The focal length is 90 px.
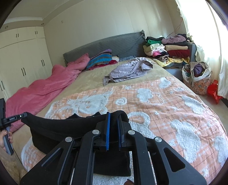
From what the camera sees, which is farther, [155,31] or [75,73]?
[155,31]

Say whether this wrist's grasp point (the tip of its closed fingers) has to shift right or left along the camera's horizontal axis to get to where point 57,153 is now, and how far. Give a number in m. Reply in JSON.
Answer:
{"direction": "left", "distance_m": 0.046}

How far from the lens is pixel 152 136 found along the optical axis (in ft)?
0.773

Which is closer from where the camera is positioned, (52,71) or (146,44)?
(52,71)

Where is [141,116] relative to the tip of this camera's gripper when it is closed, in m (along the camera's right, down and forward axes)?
(0.109, 0.054, 0.199)

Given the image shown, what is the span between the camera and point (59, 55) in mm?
2139

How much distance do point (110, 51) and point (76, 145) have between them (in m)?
1.856

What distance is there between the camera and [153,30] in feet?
5.260

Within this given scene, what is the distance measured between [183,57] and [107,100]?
5.146 ft

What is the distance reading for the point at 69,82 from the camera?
43.51 inches

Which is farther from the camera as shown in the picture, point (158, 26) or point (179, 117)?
point (158, 26)

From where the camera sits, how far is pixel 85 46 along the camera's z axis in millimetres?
1895

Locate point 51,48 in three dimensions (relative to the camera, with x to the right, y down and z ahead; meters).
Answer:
(-2.000, -1.471, 2.037)

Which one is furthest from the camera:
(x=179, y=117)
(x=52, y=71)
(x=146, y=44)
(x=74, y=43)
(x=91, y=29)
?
(x=74, y=43)

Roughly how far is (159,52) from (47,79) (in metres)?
1.779

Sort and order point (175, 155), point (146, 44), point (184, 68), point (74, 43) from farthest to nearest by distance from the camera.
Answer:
point (74, 43)
point (146, 44)
point (184, 68)
point (175, 155)

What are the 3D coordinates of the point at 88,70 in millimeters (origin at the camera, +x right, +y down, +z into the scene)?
(-519, -469, 1703)

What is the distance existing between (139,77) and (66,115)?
633 mm

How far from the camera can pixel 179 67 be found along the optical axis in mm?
1181

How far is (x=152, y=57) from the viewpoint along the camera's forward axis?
138.3cm

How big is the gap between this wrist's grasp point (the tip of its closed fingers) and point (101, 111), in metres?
0.306

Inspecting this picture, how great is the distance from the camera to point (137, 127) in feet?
0.941

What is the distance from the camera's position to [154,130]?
0.250 metres

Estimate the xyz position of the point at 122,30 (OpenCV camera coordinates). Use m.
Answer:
(0.224, -1.556, 1.728)

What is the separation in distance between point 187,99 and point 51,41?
332.7 centimetres

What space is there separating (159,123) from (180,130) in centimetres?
8.6

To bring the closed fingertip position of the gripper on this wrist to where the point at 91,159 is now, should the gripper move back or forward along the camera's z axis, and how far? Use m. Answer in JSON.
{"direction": "back", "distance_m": 0.083}
